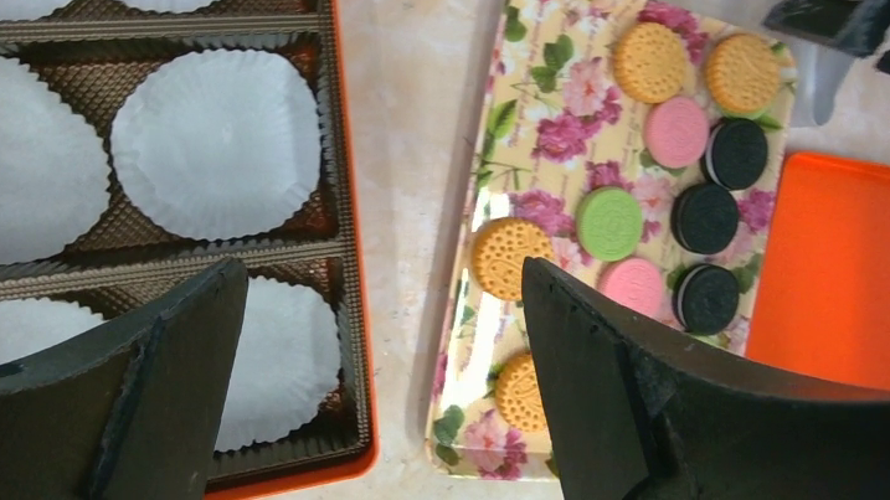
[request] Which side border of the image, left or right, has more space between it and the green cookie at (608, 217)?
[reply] left
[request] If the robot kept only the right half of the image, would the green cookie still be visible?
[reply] yes
